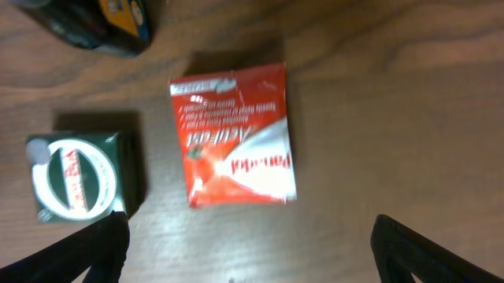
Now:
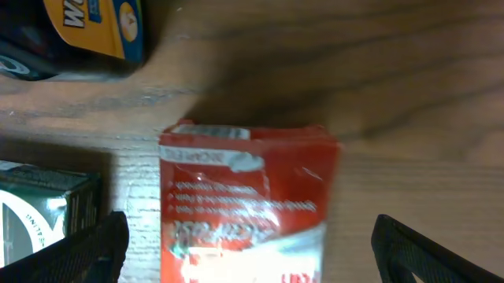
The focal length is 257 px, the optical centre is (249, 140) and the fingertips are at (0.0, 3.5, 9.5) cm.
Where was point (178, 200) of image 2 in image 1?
[187, 119]
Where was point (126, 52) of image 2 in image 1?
[138, 32]
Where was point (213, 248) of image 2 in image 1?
[215, 149]
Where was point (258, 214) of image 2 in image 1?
[239, 119]
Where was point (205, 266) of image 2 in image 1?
[212, 164]
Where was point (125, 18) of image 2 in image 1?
[135, 10]
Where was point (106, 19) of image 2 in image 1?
[125, 9]
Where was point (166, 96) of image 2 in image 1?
[168, 64]
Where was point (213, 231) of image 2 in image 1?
[213, 137]
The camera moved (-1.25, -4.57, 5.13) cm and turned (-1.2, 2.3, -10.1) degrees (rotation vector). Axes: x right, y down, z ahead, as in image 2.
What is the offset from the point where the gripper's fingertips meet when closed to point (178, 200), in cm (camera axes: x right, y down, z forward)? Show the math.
Same point in image 1: (187, 119)
Lens distortion: small
Corrected for the turn = (187, 119) rotated by (1.2, -2.3, 10.1) degrees = (181, 102)
Parallax in y = 102 - 200 = -98 px
Pixels from centre = 102 - 140 = -38 px
Depth = (focal length × move down - pixels from centre × move ahead) / parallax = (257 × (-4.57) - (-38) × 5.13) / (-98) = (-1174.49 - (-194.94)) / (-98) = -979.55 / (-98) = 10.0 cm
Right of the camera = (x - centre x) × depth / focal length = (178 - 249) × 10.0 / 257 = -2.8 cm
Down from the camera = (y - centre y) × depth / focal length = (200 - 140) × 10.0 / 257 = 2.3 cm
Offset = (right, down, depth) - fingertips = (-2.8, 2.3, 10.0) - (0.0, 3.5, 9.5) = (-2.8, -1.2, 0.5) cm
Between the fingers? maybe
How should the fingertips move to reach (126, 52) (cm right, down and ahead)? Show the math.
Same point in image 1: (138, 32)
Lens distortion: small
Corrected for the turn = (138, 32) rotated by (1.2, -2.3, 10.1) degrees = (146, 4)
Parallax in y = 4 - 52 = -48 px
Pixels from centre = 4 - 140 = -136 px
Depth = (focal length × move down - pixels from centre × move ahead) / parallax = (257 × (-4.57) - (-136) × 5.13) / (-48) = (-1174.49 - (-697.68)) / (-48) = -476.81 / (-48) = 9.9 cm
Right of the camera = (x - centre x) × depth / focal length = (126 - 249) × 9.9 / 257 = -4.7 cm
Down from the camera = (y - centre y) × depth / focal length = (52 - 140) × 9.9 / 257 = -3.4 cm
Offset = (right, down, depth) - fingertips = (-4.7, -3.4, 9.9) - (0.0, 3.5, 9.5) = (-4.7, -6.9, 0.4) cm
Between the fingers? no
